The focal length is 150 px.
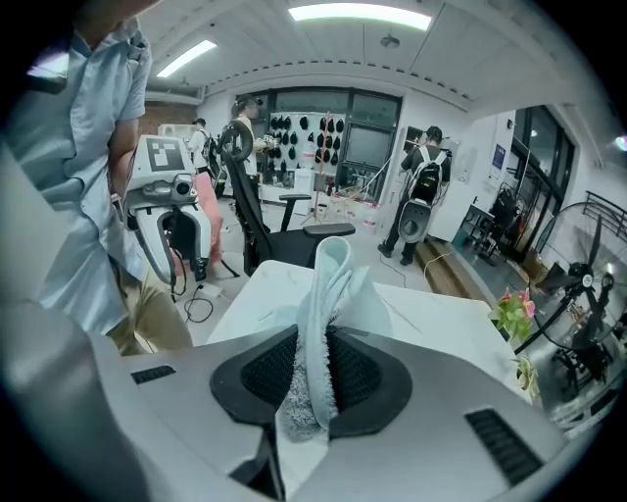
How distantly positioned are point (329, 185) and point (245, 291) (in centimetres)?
301.9

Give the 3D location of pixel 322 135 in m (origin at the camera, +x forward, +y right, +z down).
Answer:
(2.478, 0.162, -2.355)

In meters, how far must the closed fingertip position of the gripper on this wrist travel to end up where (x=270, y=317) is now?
0.145

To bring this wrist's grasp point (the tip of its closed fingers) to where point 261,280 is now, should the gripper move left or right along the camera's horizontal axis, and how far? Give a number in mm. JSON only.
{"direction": "left", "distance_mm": 104}

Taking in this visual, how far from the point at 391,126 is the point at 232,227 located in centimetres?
328.3

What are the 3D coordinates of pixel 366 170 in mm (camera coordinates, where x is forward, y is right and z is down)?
(2571, 1018, -1642)

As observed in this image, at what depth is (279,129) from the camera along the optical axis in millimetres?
2572

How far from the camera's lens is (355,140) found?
2.377m

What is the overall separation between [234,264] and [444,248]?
9.874 feet

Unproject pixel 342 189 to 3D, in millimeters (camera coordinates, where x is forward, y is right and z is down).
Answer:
(2763, 549, -1278)

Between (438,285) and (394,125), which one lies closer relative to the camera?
(438,285)

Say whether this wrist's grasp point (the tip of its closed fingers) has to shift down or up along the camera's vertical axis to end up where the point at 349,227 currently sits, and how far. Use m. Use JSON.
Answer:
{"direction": "up", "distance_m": 0.171}

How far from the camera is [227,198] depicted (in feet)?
10.043

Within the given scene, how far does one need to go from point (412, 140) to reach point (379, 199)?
124.1cm

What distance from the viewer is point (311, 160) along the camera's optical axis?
7.629 feet

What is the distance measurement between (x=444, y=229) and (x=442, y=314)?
2.635m

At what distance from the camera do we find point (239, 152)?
1.474 ft

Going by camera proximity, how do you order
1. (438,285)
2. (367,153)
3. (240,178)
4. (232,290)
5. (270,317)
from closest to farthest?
(270,317)
(240,178)
(232,290)
(438,285)
(367,153)

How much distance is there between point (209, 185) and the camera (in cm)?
112.2

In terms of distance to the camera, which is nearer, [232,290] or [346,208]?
[232,290]

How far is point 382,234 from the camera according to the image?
96.26 inches

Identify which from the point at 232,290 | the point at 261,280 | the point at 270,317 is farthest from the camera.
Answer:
the point at 232,290

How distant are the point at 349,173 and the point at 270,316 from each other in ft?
10.185

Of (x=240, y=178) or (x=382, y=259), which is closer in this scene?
(x=240, y=178)

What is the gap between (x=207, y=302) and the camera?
984mm

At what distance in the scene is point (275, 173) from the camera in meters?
3.040

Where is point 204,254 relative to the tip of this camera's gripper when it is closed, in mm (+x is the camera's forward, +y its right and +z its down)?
(60, -136, -53)
